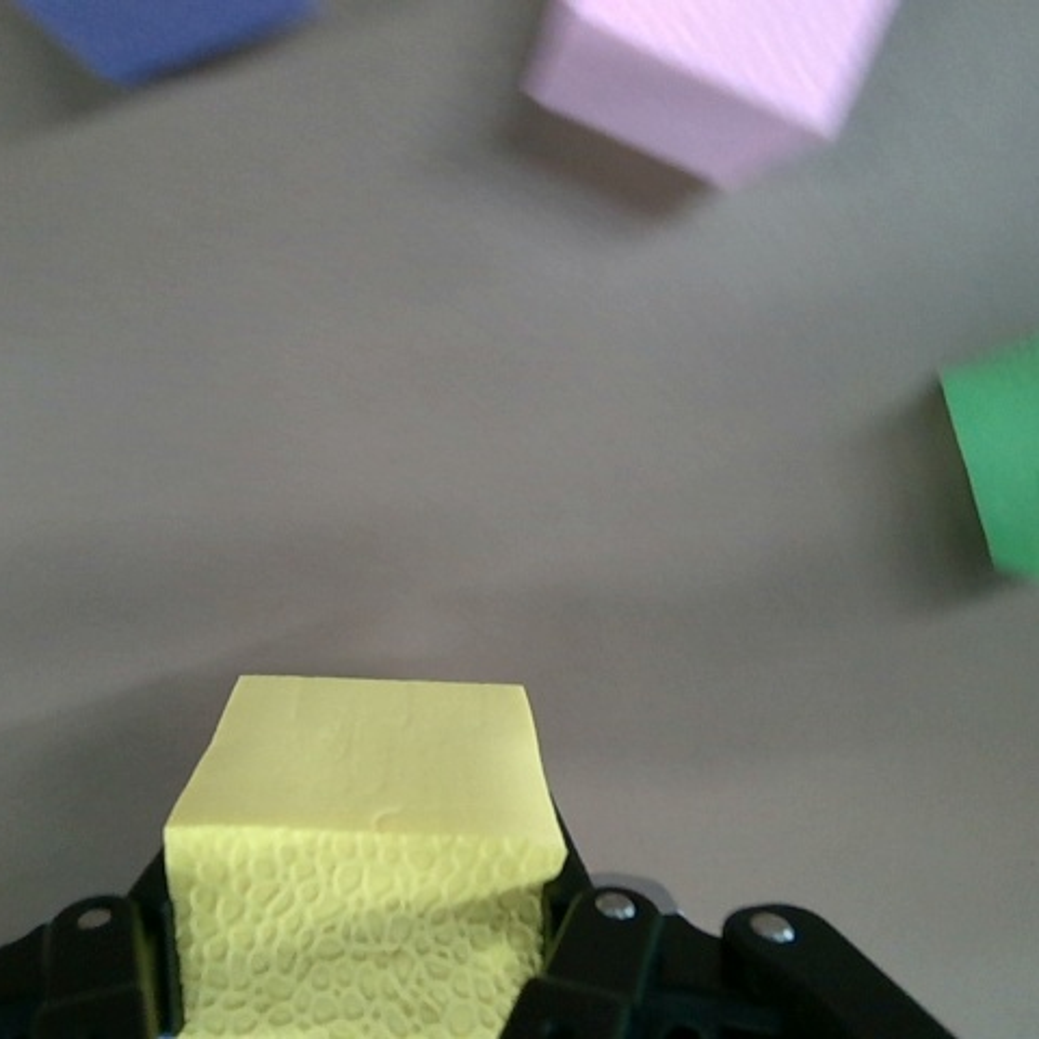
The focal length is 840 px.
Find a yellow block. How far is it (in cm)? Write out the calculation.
Location: (364, 843)
Edges: (167, 858), (561, 858)
Apparent span = 561 - 167 = 394 px
Physical span ≈ 5.8 cm
Distance from the camera = focal length · physical span / apparent span = 840 · 5.8 / 394 = 12.4 cm
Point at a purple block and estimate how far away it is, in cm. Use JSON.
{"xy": [724, 87], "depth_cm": 17.5}
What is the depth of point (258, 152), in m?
0.232
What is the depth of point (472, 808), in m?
0.129
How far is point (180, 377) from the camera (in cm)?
24.2
